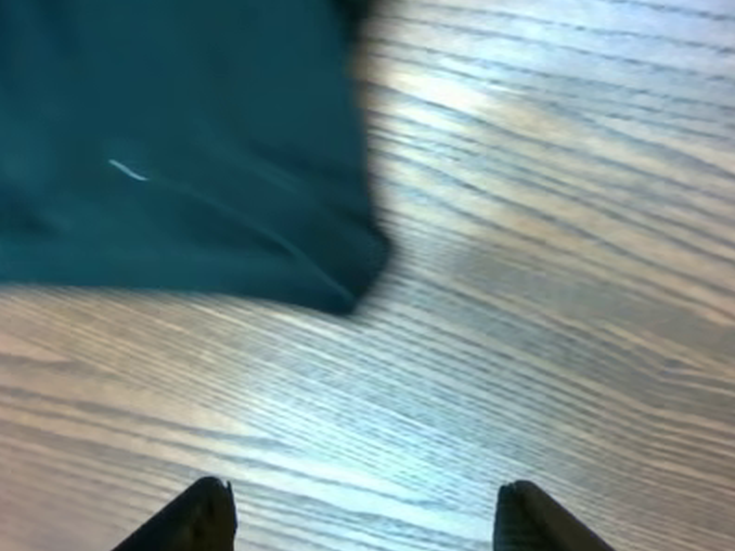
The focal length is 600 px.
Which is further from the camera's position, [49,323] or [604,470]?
[49,323]

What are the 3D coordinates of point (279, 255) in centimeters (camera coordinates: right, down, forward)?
(-3.5, -0.8, 24.2)

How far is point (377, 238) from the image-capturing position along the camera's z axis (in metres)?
0.231

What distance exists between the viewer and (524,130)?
211mm

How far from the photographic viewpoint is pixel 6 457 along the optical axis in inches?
12.05

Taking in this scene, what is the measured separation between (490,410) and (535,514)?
0.164 m

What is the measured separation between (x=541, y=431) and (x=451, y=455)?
37 mm

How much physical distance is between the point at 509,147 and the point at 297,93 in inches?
3.14

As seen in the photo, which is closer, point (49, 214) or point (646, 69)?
point (646, 69)

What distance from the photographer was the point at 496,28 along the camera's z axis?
0.205 metres

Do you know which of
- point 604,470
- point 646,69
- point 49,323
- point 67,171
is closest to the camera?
point 646,69

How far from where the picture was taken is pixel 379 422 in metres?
0.249

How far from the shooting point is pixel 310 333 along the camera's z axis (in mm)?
248

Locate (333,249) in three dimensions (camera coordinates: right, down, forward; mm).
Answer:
(-13, -10, 236)

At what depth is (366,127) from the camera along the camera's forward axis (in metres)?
0.223

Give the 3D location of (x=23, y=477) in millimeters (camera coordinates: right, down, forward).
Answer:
(-179, 105, 306)

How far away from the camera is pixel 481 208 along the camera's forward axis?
0.220 metres

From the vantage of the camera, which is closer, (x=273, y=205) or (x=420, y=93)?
(x=420, y=93)

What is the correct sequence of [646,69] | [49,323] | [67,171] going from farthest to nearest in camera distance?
[49,323] > [67,171] > [646,69]

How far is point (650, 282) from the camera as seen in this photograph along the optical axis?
0.212 m

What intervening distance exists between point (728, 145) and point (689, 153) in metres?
0.012

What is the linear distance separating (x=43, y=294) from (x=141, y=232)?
6.5 centimetres

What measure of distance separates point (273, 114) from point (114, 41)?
7.3 centimetres
